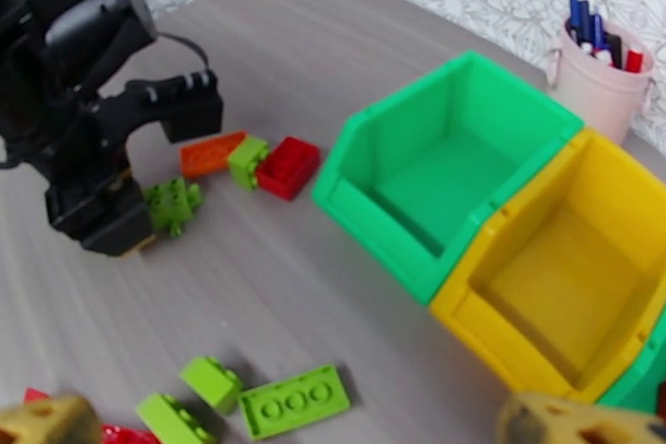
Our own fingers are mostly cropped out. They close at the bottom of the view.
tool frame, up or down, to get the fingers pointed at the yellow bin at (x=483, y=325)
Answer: Down
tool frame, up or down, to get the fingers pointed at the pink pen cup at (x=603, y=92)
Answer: Up
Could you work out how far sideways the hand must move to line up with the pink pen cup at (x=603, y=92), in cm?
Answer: 23.4 cm to the right
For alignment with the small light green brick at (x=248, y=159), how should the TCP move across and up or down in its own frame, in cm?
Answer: 4.7 cm to the left, 5.3 cm down
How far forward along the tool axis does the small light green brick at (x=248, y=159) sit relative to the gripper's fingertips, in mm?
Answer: ~286 mm
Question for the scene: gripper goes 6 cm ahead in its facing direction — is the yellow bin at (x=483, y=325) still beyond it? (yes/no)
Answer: Yes
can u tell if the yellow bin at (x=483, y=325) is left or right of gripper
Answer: Right
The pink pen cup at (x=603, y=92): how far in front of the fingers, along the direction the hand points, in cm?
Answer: ~24.2 cm
